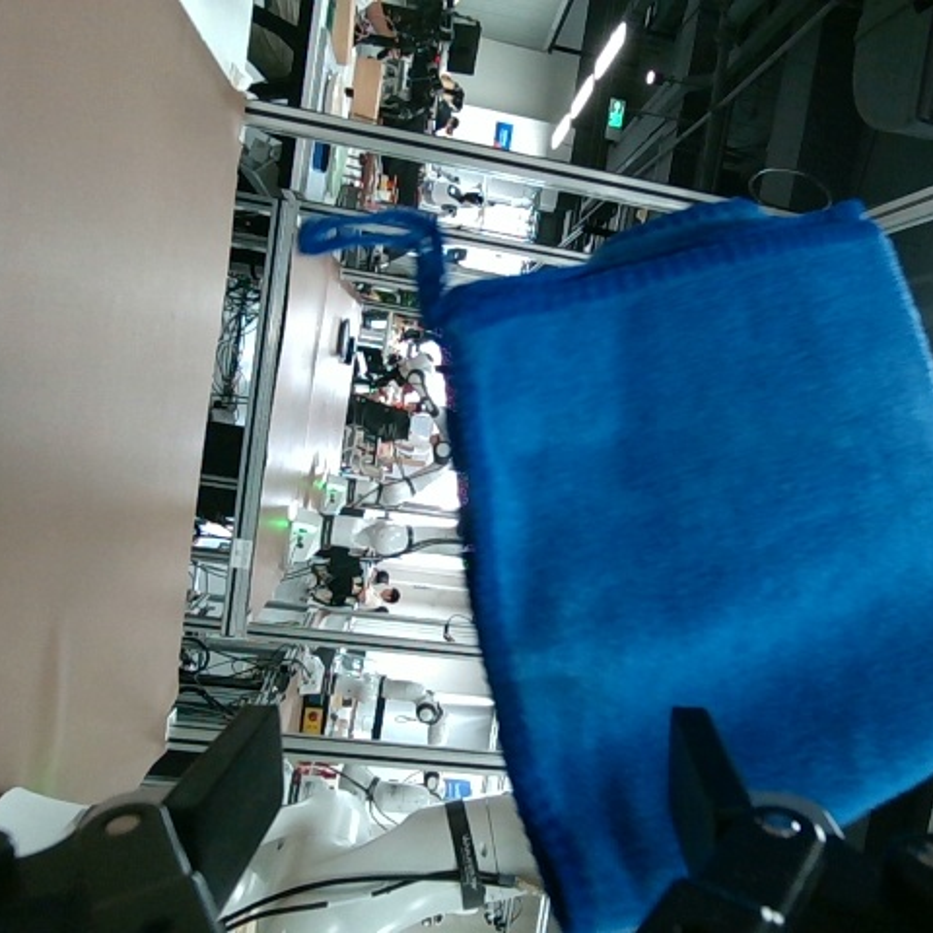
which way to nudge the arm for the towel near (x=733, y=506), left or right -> Pretty sure it's right.
